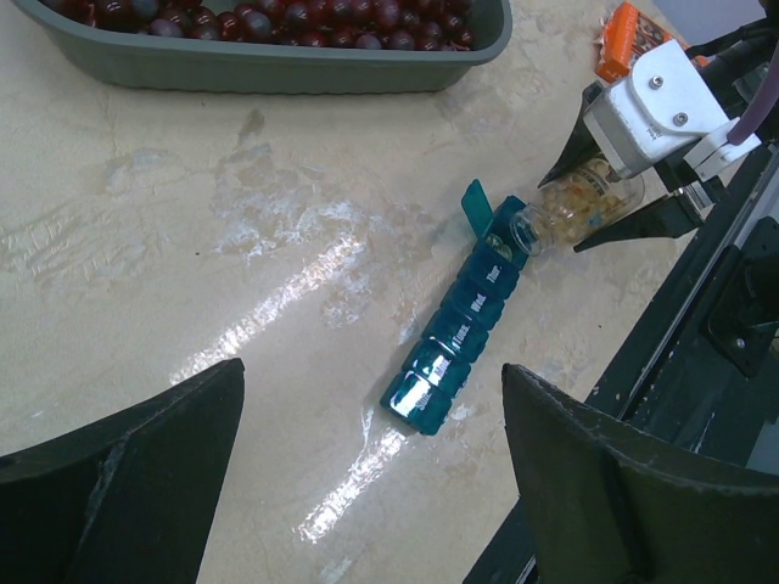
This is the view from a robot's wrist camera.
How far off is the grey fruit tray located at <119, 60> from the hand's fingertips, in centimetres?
26.3cm away.

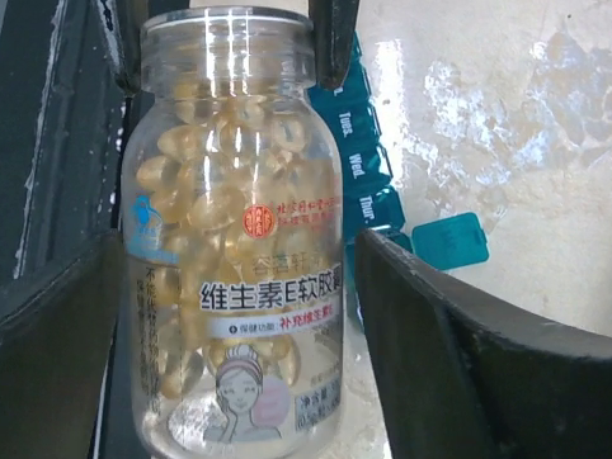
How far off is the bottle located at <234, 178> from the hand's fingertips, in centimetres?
5.7cm away.

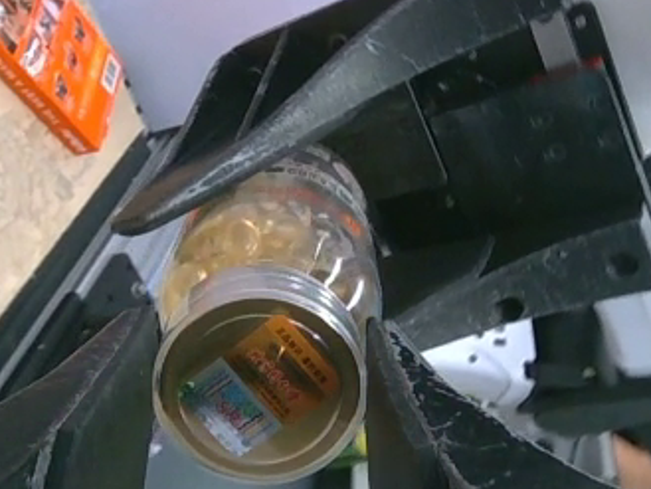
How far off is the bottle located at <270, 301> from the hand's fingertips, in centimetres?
1.3cm away.

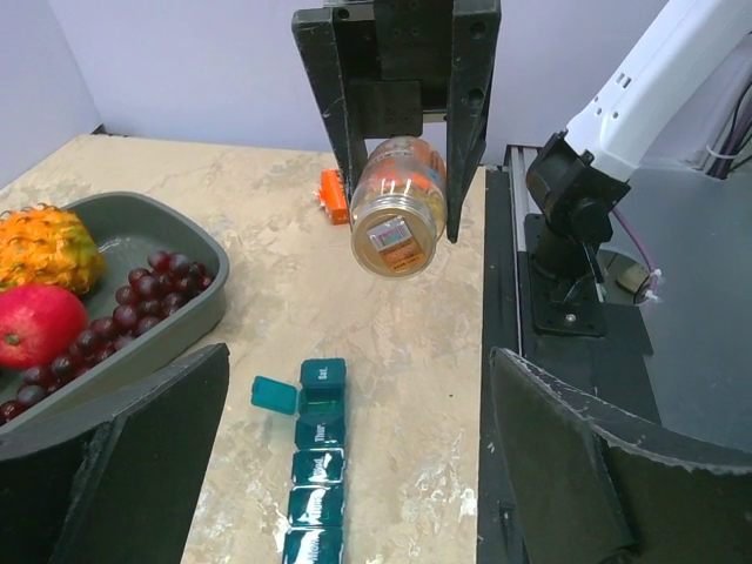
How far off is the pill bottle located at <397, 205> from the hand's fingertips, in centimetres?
8.4cm away.

